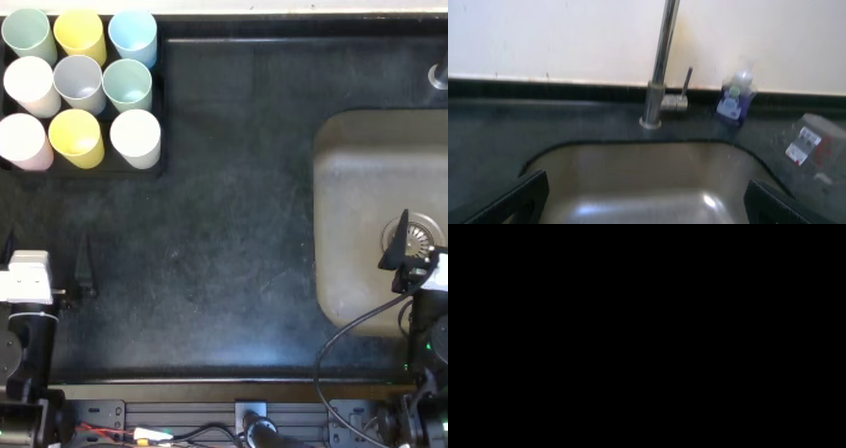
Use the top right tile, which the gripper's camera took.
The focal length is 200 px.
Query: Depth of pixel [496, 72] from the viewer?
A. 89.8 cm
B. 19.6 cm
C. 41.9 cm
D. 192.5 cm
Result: C. 41.9 cm
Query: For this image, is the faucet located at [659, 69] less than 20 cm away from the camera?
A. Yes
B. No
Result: B. No
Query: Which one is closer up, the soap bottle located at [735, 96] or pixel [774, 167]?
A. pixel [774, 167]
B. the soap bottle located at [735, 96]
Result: A. pixel [774, 167]
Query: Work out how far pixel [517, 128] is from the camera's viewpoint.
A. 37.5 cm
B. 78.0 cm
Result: A. 37.5 cm
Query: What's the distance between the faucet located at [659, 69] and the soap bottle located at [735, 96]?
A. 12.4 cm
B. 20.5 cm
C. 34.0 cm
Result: B. 20.5 cm
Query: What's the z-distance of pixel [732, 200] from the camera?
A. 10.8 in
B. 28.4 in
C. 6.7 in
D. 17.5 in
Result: D. 17.5 in
